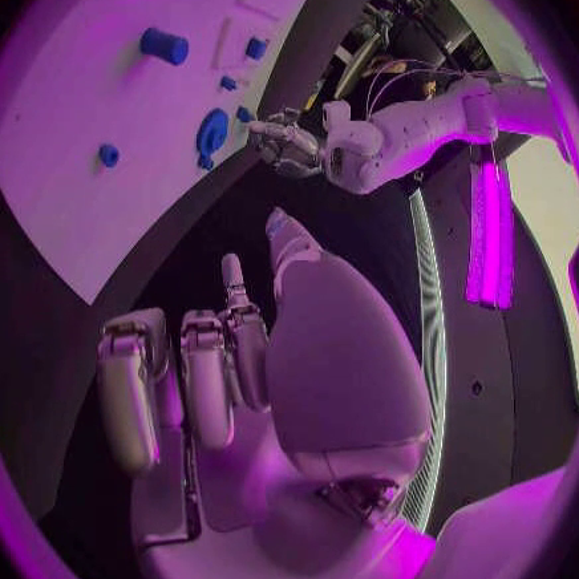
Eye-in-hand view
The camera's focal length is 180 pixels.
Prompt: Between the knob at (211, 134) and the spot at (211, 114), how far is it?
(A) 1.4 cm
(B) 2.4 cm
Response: B

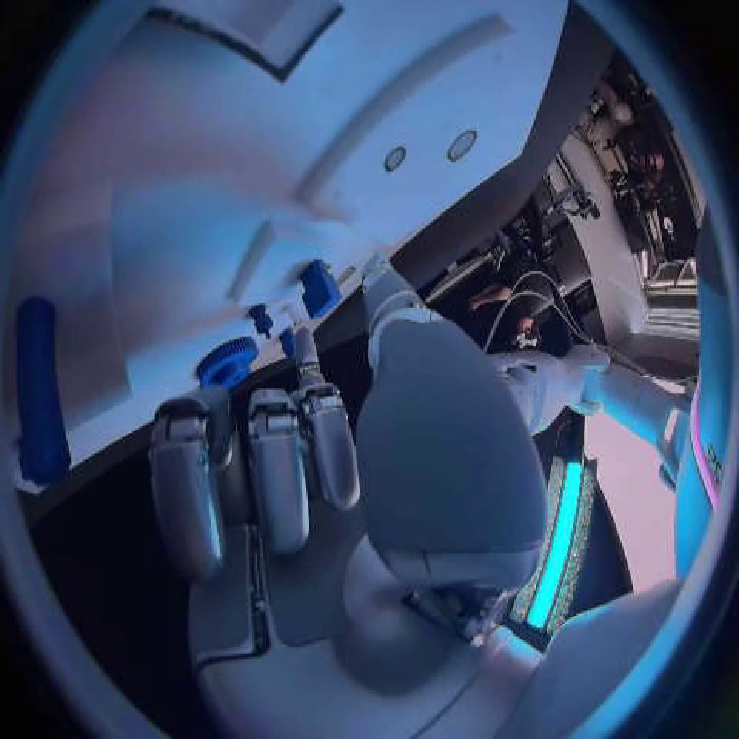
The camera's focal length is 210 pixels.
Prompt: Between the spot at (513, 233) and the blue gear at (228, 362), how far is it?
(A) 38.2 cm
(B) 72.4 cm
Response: B

